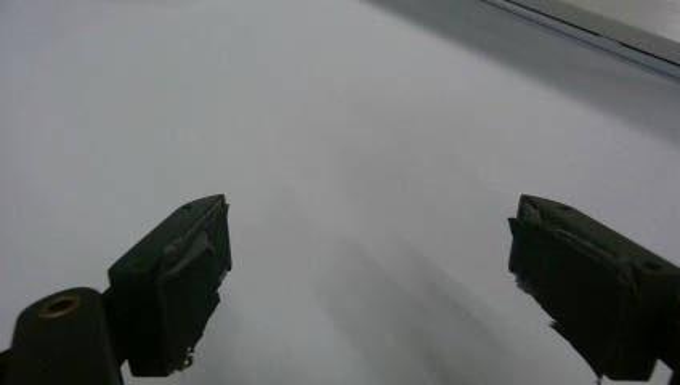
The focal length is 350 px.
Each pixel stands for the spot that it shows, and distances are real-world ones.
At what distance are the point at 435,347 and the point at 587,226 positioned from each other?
0.071 metres

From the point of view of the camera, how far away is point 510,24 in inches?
8.17

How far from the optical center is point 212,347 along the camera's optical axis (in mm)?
128

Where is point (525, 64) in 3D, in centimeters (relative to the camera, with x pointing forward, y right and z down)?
(19.0, 10.2, -7.0)

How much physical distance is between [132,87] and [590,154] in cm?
24.5

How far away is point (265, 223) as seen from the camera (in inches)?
6.01

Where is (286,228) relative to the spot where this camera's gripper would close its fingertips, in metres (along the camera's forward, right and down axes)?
(0.038, -0.032, 0.009)

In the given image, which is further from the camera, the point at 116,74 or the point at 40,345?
the point at 116,74

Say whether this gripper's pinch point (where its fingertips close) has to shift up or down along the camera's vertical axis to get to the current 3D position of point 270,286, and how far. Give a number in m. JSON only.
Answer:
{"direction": "down", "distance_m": 0.031}

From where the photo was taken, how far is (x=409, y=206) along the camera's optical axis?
15.2 centimetres

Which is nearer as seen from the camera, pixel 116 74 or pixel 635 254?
pixel 635 254

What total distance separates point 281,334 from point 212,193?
0.073 metres

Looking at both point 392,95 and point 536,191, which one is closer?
point 536,191

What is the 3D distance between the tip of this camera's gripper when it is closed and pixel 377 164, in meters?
0.056

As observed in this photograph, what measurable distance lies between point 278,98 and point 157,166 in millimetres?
71

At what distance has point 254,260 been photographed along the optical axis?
0.144 meters

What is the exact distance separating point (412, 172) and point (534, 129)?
0.064 meters

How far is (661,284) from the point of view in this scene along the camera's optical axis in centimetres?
5.9

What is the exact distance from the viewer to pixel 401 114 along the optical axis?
0.587 ft

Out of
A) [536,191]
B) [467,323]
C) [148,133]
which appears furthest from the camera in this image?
[148,133]

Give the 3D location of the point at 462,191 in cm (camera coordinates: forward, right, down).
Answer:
(15.3, 5.4, 0.0)

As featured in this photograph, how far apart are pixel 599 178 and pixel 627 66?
0.078m

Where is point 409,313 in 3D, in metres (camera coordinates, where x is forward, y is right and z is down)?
(0.129, 0.026, 0.045)

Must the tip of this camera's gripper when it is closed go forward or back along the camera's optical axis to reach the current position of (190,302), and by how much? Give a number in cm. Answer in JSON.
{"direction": "back", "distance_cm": 4.1}

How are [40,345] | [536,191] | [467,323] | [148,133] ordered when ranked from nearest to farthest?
[40,345] → [467,323] → [536,191] → [148,133]

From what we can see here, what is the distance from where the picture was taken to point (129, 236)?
0.154 m

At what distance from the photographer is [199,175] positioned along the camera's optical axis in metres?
0.168
